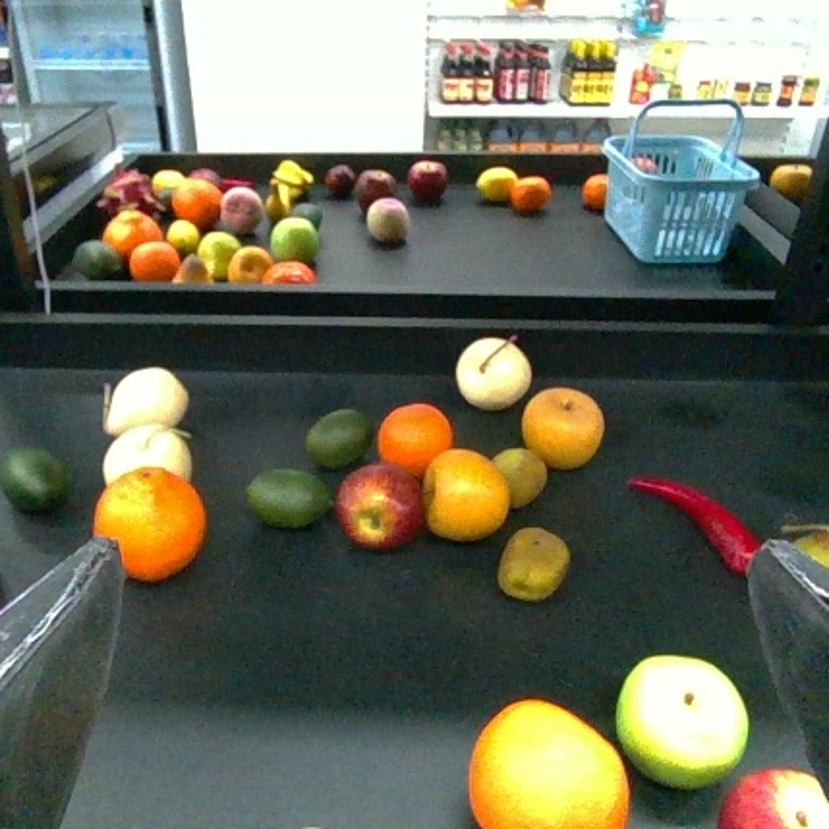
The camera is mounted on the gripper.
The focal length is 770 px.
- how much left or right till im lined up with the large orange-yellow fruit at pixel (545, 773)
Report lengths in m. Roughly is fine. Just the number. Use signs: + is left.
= -0.09
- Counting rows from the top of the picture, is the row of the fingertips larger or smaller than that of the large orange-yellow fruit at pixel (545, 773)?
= smaller
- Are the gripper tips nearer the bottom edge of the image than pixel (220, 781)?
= no
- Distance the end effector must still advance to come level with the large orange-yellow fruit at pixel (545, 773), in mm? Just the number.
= 197
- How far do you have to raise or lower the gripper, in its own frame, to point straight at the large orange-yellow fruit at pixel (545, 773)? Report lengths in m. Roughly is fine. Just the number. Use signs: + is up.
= -0.34
